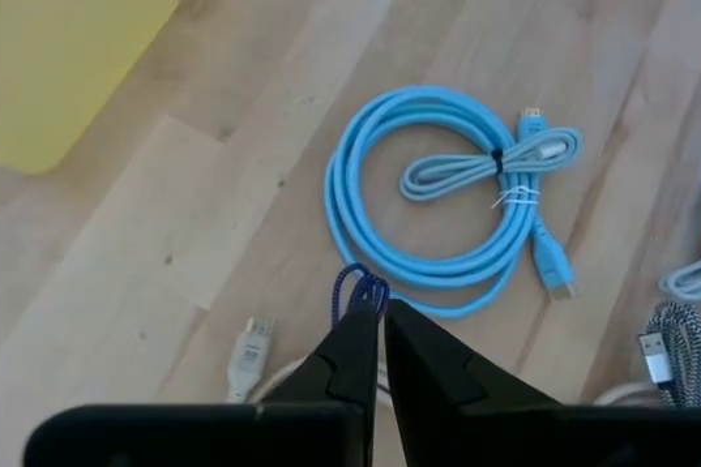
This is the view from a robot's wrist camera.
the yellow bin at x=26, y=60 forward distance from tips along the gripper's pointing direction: 18.9 centimetres
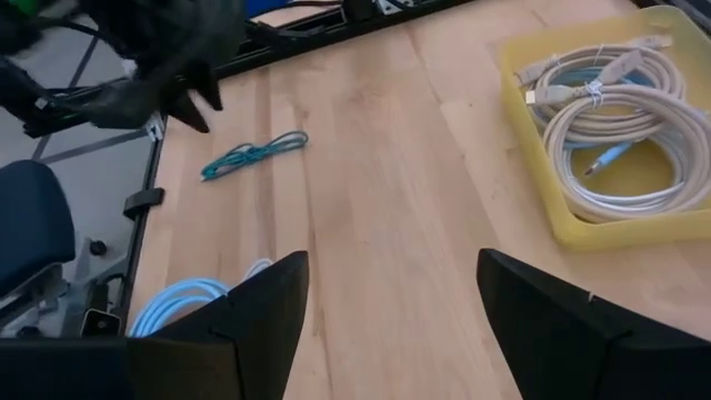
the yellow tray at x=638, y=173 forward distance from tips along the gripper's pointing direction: 25.7 centimetres
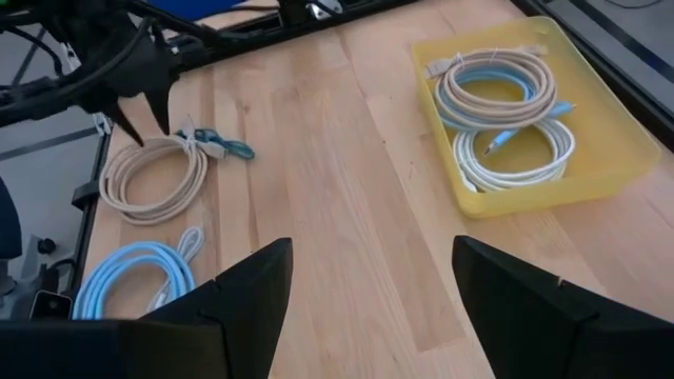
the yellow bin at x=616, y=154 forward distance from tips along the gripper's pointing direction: 27.1 centimetres
